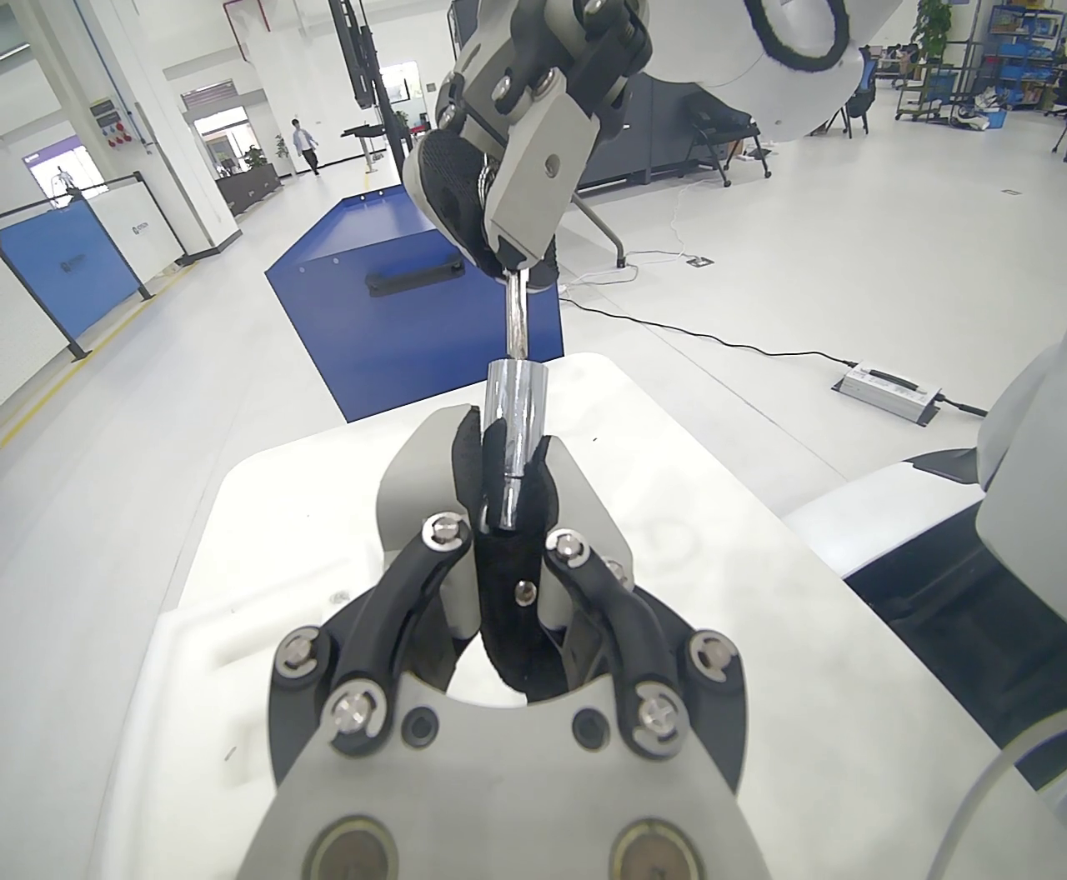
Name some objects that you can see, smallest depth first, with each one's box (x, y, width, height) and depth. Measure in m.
1. blue metal box: [266, 186, 297, 236], 0.593 m
2. silver power adapter: [833, 362, 108, 65], 1.167 m
3. black chair: [679, 90, 93, 97], 3.765 m

